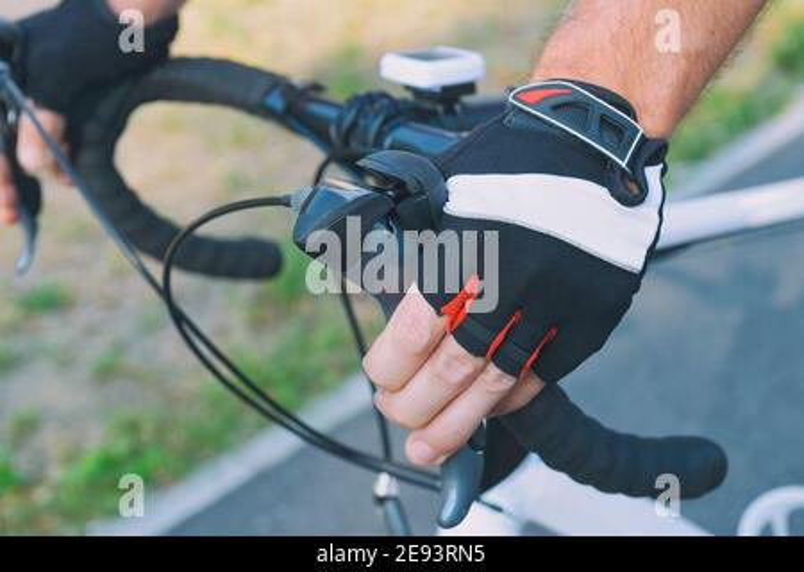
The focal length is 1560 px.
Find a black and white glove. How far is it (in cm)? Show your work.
Position in the image: (551, 227)
Opposite edges: (511, 374), (586, 84)
Size in the image = √((586 − 511)² + (374 − 84)²) = 300 px
Real size ≈ 10.9 cm
Distance from the camera = focal length × real size ÷ size in the image = 1560 × 10.9 ÷ 300 = 56.7 cm
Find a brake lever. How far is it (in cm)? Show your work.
Position in the image: (393, 215)
Opposite edges: (358, 165), (465, 515)
Size in the image = √((465 − 358)² + (515 − 165)²) = 366 px
Real size ≈ 13.4 cm
Distance from the camera = focal length × real size ÷ size in the image = 1560 × 13.4 ÷ 366 = 57.1 cm
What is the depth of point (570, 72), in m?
0.60
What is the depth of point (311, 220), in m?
0.56
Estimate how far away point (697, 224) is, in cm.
80.1
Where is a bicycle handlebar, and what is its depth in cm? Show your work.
Position in the image: (259, 258)
Opposite edges: (120, 86), (710, 488)
Size in the image = √((710 − 120)² + (488 − 86)²) = 714 px
Real size ≈ 35.2 cm
Distance from the camera = focal length × real size ÷ size in the image = 1560 × 35.2 ÷ 714 = 76.9 cm
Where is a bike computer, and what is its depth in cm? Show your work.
Position in the image: (433, 68)
Opposite edges: (381, 68), (485, 67)
Size in the image = √((485 − 381)² + (68 − 67)²) = 104 px
Real size ≈ 5.0 cm
Distance from the camera = focal length × real size ÷ size in the image = 1560 × 5.0 ÷ 104 = 75.0 cm
